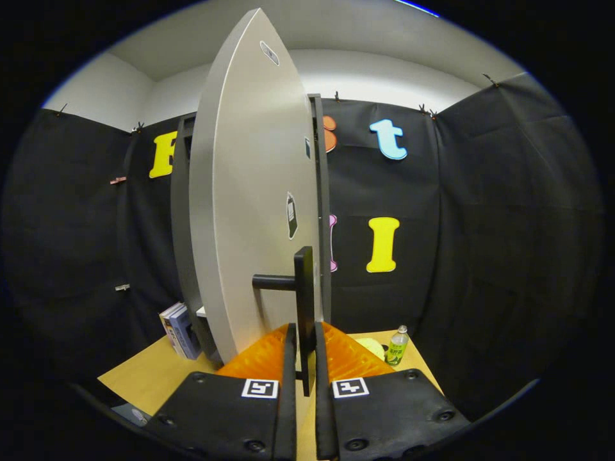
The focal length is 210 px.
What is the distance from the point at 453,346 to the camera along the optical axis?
688mm

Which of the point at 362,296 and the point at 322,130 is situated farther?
the point at 362,296

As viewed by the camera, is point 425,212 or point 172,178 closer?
point 172,178

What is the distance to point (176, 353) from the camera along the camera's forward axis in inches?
22.32

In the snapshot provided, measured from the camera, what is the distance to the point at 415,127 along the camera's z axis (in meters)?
0.868

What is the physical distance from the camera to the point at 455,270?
797mm

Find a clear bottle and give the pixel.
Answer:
(397, 346)

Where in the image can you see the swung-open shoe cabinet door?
(249,211)

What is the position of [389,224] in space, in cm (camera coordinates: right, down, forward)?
(38.2, -3.5, 93.1)

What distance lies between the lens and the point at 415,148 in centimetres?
88.3

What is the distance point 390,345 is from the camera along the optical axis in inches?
21.81

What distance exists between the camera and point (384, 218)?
3.049ft

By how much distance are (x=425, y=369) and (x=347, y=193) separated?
2.893ft

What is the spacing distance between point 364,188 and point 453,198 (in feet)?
1.469

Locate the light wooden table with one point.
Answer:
(147, 378)

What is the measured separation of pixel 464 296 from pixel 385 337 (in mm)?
427

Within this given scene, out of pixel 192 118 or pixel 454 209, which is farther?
pixel 454 209

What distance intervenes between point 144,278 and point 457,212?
1.620 metres

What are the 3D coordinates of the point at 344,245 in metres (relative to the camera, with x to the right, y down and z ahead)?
(0.168, 0.078, 0.944)

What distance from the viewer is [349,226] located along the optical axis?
0.937m
